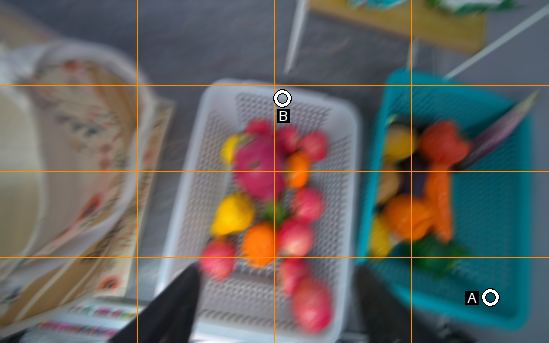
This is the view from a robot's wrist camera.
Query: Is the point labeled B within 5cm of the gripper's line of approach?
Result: Yes
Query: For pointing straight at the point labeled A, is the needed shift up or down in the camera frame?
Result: Down
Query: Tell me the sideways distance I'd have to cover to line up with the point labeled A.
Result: 35.1cm right
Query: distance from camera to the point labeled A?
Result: About 31.4cm
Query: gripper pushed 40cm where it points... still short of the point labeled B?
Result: No
